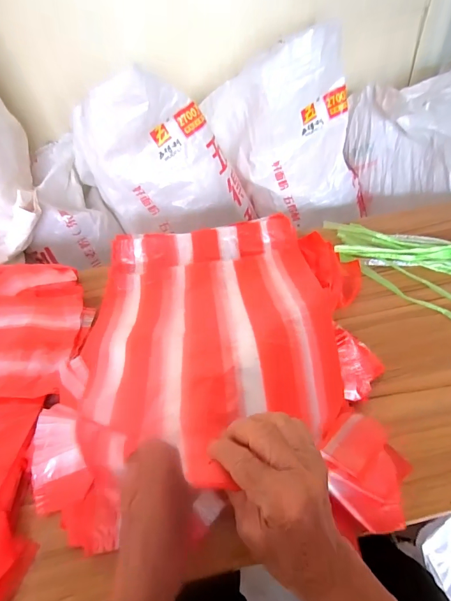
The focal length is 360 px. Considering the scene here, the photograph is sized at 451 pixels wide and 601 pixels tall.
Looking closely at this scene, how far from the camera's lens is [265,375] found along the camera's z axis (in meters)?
0.365

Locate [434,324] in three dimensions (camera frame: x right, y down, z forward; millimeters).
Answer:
(305, 35, 534)

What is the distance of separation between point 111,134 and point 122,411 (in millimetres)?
522

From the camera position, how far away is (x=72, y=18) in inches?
31.69

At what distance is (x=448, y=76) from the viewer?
728 mm

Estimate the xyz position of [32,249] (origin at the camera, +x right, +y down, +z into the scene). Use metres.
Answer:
(-0.403, -0.106, 0.759)

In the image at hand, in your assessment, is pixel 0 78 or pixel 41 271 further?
pixel 0 78

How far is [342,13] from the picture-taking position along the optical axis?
80.2cm

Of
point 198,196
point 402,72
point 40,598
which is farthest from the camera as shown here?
point 402,72

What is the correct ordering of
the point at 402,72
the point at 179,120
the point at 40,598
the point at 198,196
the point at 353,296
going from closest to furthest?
the point at 40,598 < the point at 353,296 < the point at 179,120 < the point at 198,196 < the point at 402,72

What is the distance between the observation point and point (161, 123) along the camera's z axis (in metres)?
0.689

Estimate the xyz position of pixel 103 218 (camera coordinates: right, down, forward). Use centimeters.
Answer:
(-26.6, -17.9, 79.4)

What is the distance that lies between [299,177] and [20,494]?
0.770 metres

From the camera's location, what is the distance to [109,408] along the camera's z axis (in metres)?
0.356

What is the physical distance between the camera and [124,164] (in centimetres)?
70.3

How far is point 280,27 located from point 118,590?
101.5cm

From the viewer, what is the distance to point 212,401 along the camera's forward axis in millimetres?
329

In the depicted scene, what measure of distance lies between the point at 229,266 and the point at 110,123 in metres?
0.347

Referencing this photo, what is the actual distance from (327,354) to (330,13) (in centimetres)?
79.5

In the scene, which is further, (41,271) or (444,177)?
(444,177)

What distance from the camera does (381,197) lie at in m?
0.887

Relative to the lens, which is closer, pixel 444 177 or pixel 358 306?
pixel 358 306

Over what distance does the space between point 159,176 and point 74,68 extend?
1.305 feet
